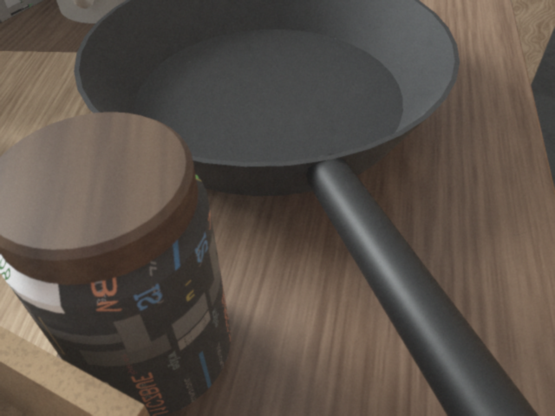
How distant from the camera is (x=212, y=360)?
200mm

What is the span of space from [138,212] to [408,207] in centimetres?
18.5

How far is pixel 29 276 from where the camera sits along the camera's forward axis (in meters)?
0.139

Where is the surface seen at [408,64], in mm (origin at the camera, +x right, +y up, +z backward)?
(92, 101, -356)

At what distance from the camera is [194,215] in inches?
6.27

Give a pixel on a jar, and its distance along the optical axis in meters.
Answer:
(117, 255), 0.134 meters

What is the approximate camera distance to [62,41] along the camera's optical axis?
42.0 centimetres

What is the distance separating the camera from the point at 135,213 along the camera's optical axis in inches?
5.42

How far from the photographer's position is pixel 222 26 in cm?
41.2

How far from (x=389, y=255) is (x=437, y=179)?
0.127m

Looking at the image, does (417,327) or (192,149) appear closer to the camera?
(417,327)

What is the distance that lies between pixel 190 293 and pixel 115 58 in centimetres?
24.3

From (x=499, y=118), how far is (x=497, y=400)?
0.805ft

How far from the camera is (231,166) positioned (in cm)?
24.7

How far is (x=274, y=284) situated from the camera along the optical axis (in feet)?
0.825

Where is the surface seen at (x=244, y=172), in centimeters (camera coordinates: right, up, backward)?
(-1.6, 1.8, -25.2)

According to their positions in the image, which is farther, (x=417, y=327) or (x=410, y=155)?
(x=410, y=155)

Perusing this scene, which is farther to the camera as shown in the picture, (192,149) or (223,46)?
(223,46)
